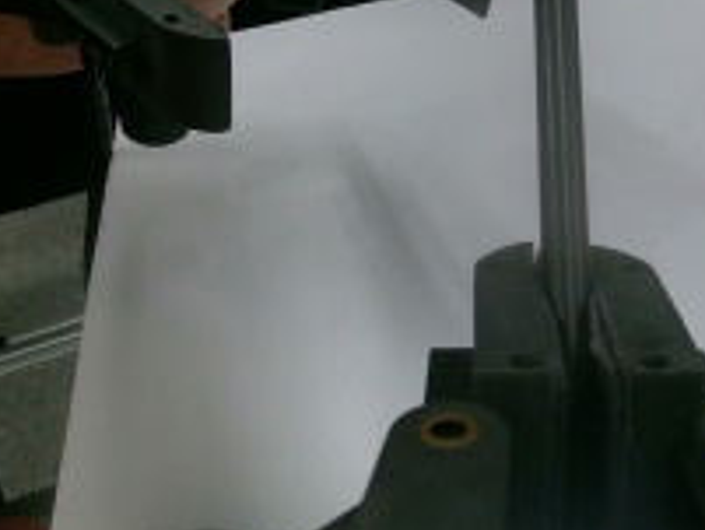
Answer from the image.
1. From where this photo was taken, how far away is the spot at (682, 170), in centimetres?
27.7
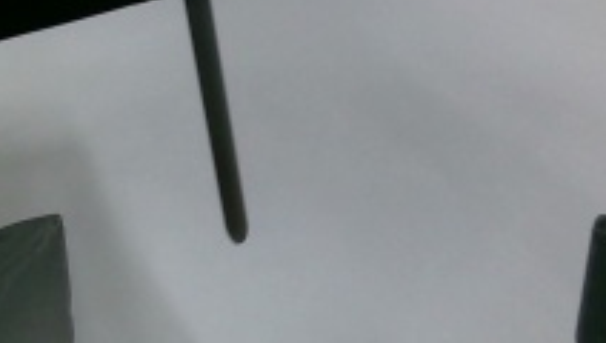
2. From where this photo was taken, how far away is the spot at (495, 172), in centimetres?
26.5
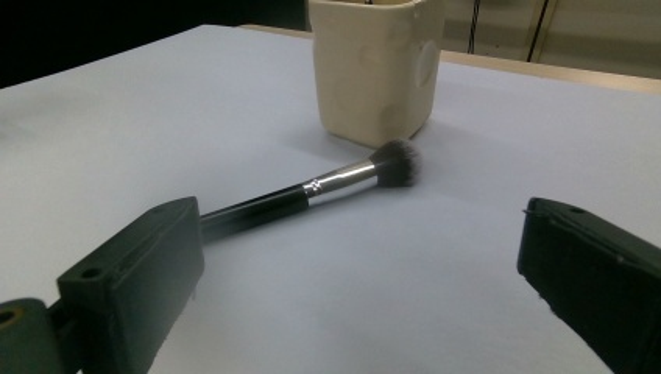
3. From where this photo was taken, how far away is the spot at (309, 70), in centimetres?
42.5
